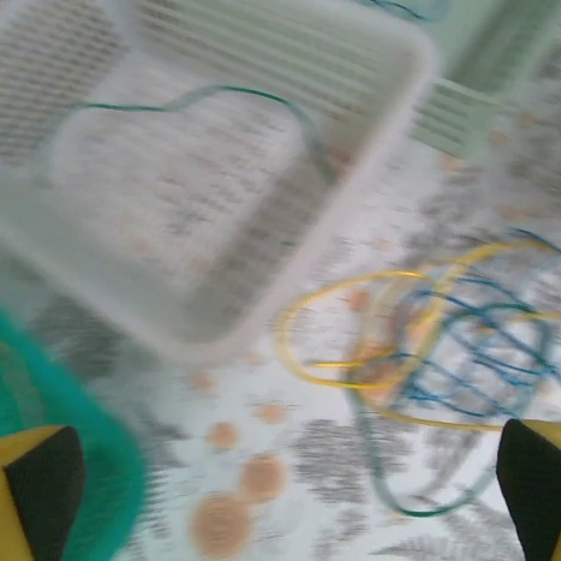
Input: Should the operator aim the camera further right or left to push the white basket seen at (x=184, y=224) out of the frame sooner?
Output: Right.
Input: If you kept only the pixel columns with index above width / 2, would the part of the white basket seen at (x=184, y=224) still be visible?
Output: No.
